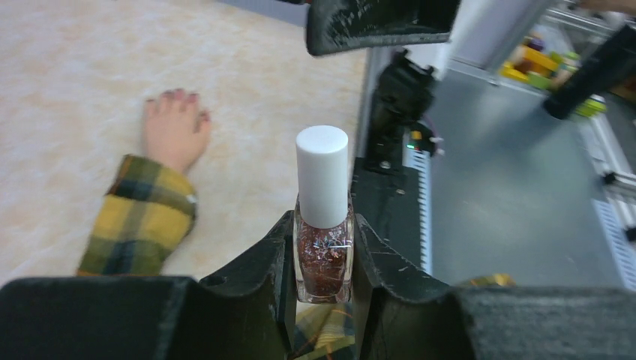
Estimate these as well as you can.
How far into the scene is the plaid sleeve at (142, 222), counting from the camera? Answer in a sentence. Relative to the camera, the plaid sleeve at (142, 222) sits at a depth of 353 millimeters.
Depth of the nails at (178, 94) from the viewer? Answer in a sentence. The depth at the nails at (178, 94) is 503 millimeters.
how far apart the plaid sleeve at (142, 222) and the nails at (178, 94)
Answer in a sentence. Measured in 3D, the distance from the plaid sleeve at (142, 222) to the nails at (178, 94) is 236 millimeters.
